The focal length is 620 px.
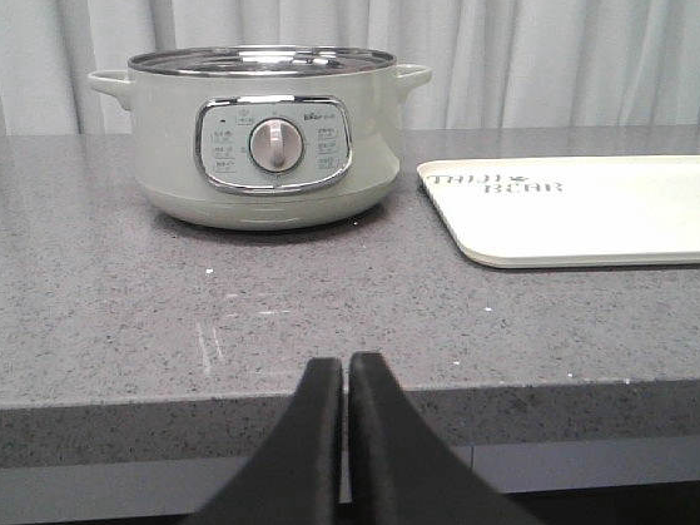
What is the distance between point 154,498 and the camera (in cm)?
35.3

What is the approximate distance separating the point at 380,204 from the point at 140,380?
1.049ft

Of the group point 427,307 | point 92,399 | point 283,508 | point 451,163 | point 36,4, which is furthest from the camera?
point 36,4

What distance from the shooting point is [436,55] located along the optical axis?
2.939ft

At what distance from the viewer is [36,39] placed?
840 mm

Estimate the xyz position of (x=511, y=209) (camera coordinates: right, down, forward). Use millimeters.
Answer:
(148, -48, 570)

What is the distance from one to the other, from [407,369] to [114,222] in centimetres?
33.3

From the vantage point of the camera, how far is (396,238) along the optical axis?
515mm

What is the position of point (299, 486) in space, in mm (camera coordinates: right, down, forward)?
(-6, 26, 74)

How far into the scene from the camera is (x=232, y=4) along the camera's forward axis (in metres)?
0.85

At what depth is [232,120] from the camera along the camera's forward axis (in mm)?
453

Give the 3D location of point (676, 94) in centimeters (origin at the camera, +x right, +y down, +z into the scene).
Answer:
(49.8, -25.7, 95.1)

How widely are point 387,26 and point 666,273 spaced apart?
55.3cm

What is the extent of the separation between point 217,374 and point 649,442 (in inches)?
9.72

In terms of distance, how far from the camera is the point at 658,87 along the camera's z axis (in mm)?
941

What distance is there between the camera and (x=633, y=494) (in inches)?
15.26

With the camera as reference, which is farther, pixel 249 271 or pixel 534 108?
pixel 534 108

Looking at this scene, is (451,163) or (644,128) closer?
(451,163)

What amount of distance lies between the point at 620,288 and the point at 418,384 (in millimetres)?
186

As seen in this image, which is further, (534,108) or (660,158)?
(534,108)

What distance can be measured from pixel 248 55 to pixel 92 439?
45.4cm

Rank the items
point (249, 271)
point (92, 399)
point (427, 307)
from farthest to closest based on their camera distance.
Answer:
point (249, 271) > point (427, 307) > point (92, 399)

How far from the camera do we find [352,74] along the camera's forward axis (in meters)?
0.47
